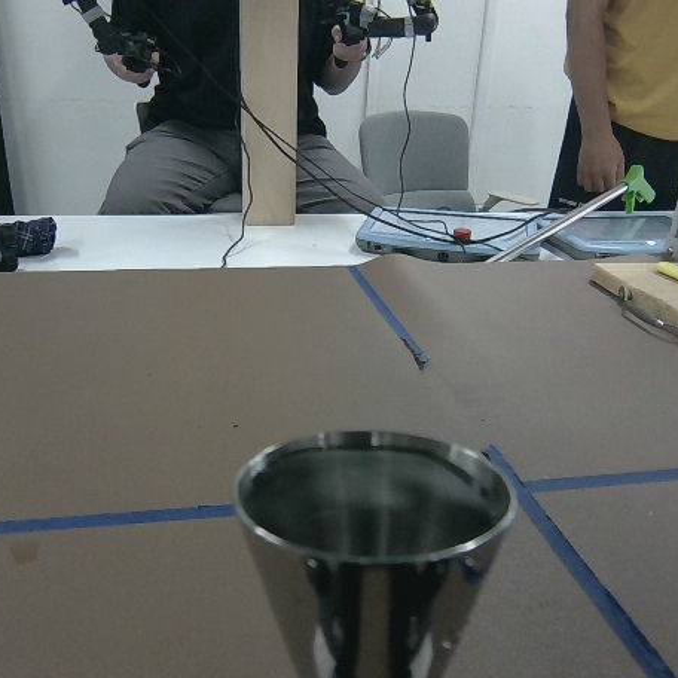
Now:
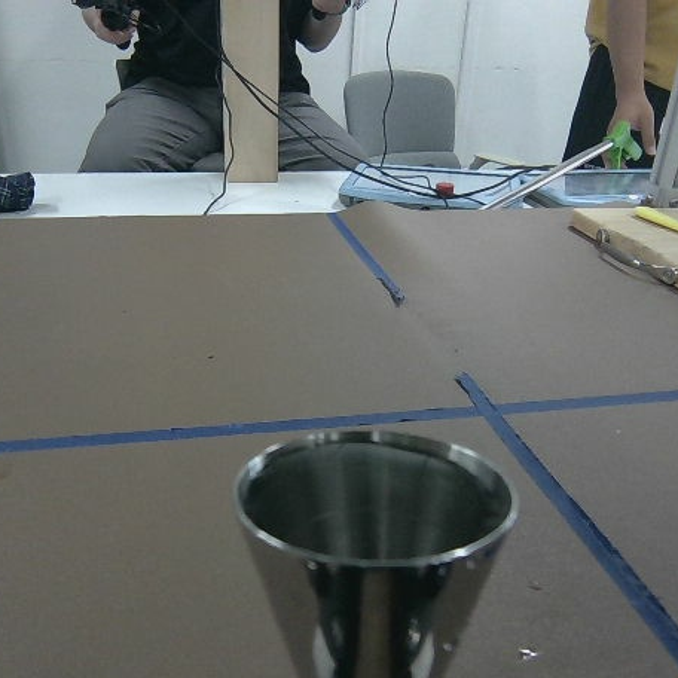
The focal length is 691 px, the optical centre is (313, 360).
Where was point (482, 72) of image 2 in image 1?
[496, 111]
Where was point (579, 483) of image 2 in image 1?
[613, 572]
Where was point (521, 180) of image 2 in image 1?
[537, 225]
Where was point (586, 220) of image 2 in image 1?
[608, 276]
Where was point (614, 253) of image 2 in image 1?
[637, 311]
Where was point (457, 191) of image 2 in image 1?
[474, 236]
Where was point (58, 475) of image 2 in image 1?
[86, 558]
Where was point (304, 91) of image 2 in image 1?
[320, 133]
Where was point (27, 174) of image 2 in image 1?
[49, 219]
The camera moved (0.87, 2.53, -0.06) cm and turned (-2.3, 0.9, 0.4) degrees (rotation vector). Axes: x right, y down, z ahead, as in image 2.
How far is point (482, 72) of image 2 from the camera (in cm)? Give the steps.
Match in image 1: (496, 111)
Lens distortion: small
Without the rotation = (496, 111) rotated by (2.3, -0.9, -0.4) degrees = (485, 79)
Disparity in y = 79 - 72 = 7 px, too small to triangulate
Depth by eye ≈ 259.6 cm
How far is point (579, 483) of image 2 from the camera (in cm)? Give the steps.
Match in image 1: (613, 572)
Lens distortion: small
Without the rotation = (613, 572) rotated by (2.3, -0.9, -0.4) degrees = (598, 539)
Disparity in y = 539 - 483 = 56 px
Pixels from centre = 539 - 360 = 179 px
Depth = (focal length · move down - pixels from centre · move ahead) / disparity = (691 · 2.53 - 179 · (-0.06)) / 56 = (1748.23 - (-10.74)) / 56 = 1758.97 / 56 = 31.4 cm
